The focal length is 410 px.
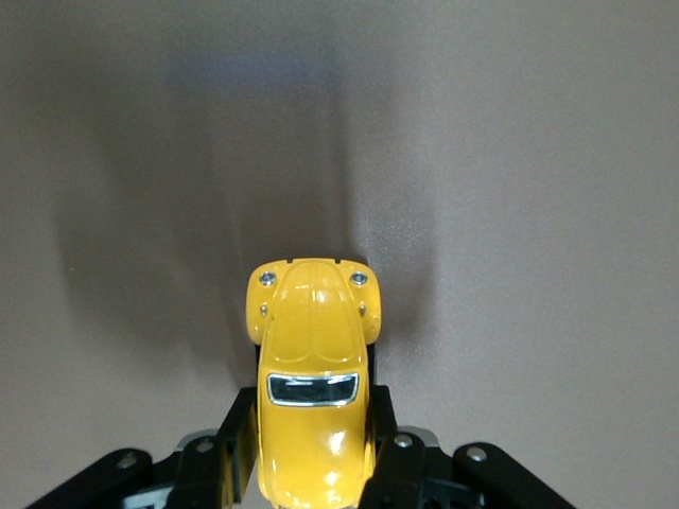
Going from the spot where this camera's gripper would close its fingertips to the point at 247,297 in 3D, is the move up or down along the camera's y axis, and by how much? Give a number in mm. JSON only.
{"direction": "up", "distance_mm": 46}

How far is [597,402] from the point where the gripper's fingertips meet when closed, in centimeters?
11.8

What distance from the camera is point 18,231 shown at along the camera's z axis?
0.462 ft

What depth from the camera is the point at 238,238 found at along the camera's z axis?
5.69 inches

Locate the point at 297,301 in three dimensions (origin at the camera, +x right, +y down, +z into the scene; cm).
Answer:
(-1.4, 1.4, 12.7)

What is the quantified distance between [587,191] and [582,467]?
4.70 inches

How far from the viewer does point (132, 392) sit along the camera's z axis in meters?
0.156

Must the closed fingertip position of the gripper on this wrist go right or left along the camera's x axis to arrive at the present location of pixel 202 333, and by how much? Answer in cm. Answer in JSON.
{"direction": "left", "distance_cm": 4.1}

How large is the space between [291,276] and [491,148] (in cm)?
8.3

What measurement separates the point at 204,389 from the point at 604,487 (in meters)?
0.178

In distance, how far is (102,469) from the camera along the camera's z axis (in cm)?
10.4

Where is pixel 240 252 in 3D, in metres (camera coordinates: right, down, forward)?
(-0.036, -0.001, 0.146)

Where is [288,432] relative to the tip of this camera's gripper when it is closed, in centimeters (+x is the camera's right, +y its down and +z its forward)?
(-0.5, -0.7, -4.2)

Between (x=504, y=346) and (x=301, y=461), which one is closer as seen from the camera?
(x=301, y=461)

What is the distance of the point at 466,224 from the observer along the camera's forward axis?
0.150m

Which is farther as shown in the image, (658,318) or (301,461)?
(658,318)

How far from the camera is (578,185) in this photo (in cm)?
15.0

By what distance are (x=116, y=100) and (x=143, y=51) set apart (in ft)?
0.060

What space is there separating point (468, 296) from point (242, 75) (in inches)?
4.42

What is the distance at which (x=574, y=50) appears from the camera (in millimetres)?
139

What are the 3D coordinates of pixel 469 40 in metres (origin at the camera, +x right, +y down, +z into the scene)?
(0.043, -0.072, 0.137)

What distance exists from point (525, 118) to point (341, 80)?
6.6cm

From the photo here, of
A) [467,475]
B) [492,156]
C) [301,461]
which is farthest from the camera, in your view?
[492,156]

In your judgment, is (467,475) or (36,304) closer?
(467,475)

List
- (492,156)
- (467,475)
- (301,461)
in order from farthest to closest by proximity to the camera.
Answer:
(492,156)
(301,461)
(467,475)

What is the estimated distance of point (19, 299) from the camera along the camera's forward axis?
14.6 centimetres

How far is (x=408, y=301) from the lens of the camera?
0.508ft
